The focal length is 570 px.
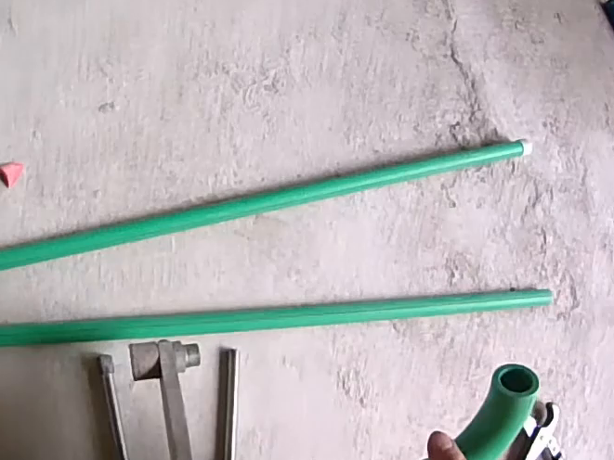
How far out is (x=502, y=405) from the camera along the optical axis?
36.5 cm

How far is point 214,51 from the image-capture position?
0.787 metres

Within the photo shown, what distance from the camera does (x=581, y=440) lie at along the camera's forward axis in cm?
80.7

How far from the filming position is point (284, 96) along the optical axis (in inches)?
31.60

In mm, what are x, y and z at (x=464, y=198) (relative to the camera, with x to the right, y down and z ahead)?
(241, -49, 849)

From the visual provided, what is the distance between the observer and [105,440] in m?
0.606

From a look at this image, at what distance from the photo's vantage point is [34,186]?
0.663 m

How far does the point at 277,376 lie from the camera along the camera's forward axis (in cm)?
69.5

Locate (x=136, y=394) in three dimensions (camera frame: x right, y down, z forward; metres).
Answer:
(-0.200, 0.197, 0.642)

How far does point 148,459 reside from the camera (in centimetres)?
62.5

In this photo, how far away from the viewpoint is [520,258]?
33.56 inches

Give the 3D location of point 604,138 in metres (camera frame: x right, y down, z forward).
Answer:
(0.583, -0.181, 0.990)
